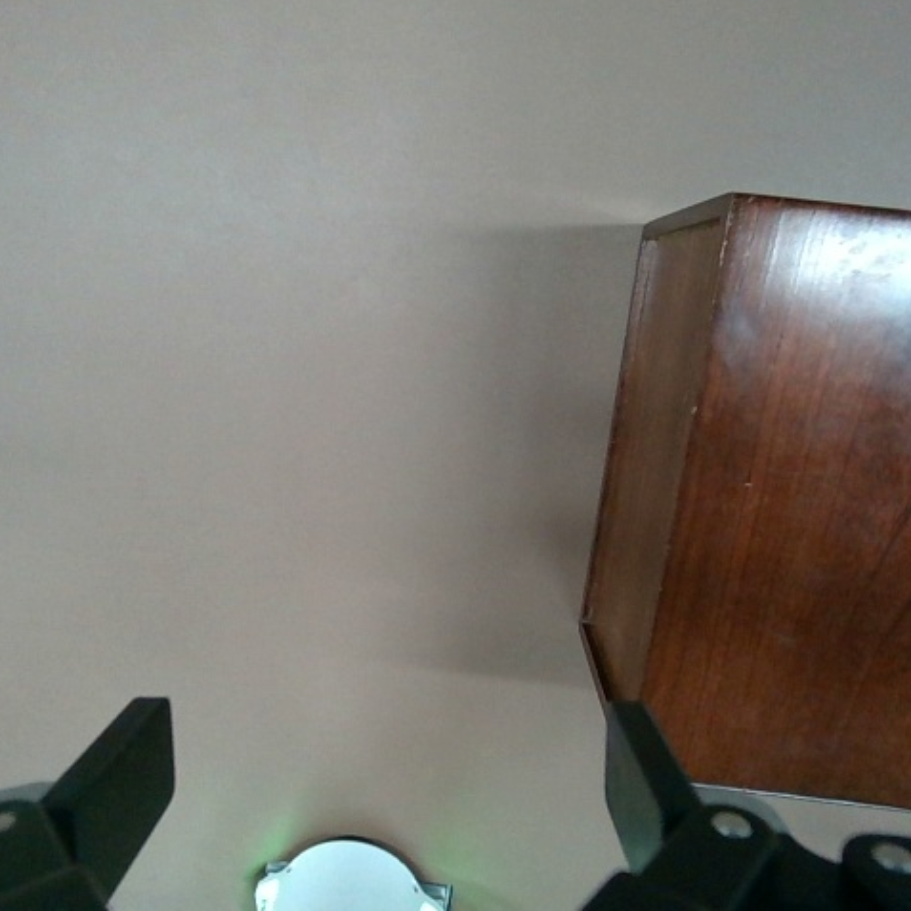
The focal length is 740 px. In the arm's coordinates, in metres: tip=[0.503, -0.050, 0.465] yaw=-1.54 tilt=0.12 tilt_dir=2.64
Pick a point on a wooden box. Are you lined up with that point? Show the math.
Wooden box: at (814, 587)
Spot straight below the gripper: (456, 429)
Offset right in the image ≈ 0.209 m
Offset up in the image ≈ -0.061 m
Image right, in the arm's axes = (cos(yaw), sin(yaw)) = (cos(-1.54), sin(-1.54)) = (0.031, -1.000)
Image up, in the arm's axes = (-sin(yaw), cos(yaw)) = (1.000, 0.031)
Move = offset right × image right + offset up × image up = 0.209 × (0.031, -1.000) + (-0.061) × (1.000, 0.031) = (-0.055, -0.211) m
Goal = tip + move = (0.503, -0.050) + (-0.055, -0.211) = (0.448, -0.261) m
Distance to move = √((-0.055)² + (-0.211)²) = 0.218 m
Lined up (within 0.02 m)? 0.218 ≥ 0.02, so no
